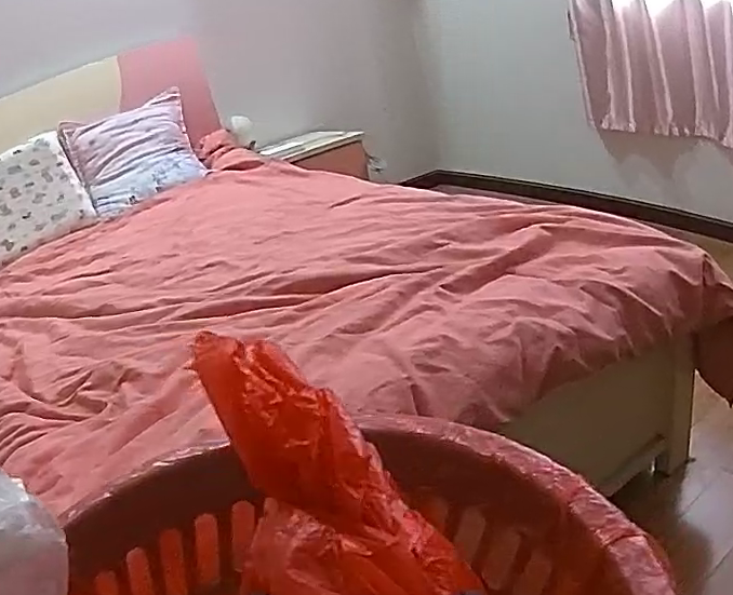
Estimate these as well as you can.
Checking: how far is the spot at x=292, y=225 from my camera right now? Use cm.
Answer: 148 cm
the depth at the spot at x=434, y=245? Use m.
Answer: 1.16 m
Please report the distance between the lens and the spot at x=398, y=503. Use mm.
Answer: 121 mm
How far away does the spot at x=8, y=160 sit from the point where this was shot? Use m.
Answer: 1.97 m
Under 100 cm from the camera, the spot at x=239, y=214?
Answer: nope
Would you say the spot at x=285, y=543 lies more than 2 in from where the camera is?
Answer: yep
